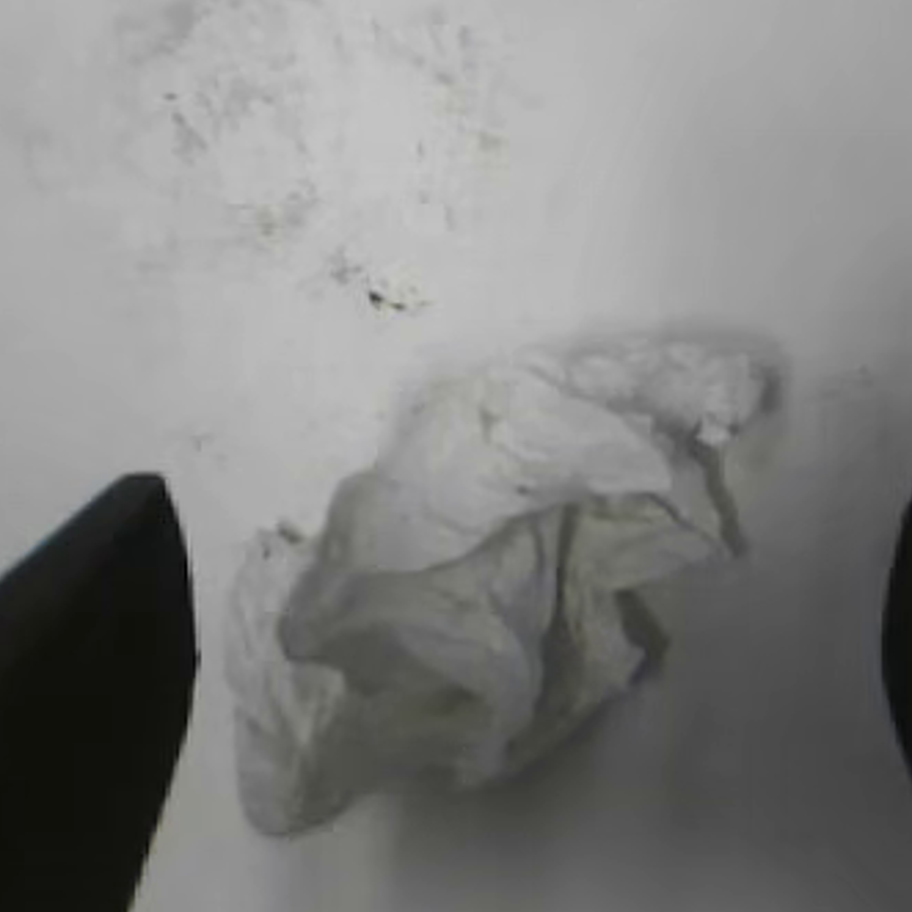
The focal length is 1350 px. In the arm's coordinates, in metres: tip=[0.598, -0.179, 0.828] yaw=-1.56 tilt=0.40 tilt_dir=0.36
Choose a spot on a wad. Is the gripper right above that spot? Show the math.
Wad: at (486, 582)
Where the gripper would land: (594, 485)
Error right in the picture ~ -0.012 m
Error up in the picture ~ -0.012 m
Picture right, in the arm's axes = (cos(yaw), sin(yaw)) = (cos(-1.56), sin(-1.56)) = (0.011, -1.000)
Picture up, in the arm's axes = (-sin(yaw), cos(yaw)) = (1.000, 0.011)
Move = error right * picture right + error up * picture up = -0.012 * (0.011, -1.000) + (-0.012) * (1.000, 0.011) = (-0.012, 0.012) m
Goal = tip + move = (0.598, -0.179) + (-0.012, 0.012) = (0.586, -0.167) m
Length of the move = sqrt((-0.012)**2 + 0.012**2) = 0.017 m
Lined up (within 0.02 m)? 0.017 < 0.02, so yes
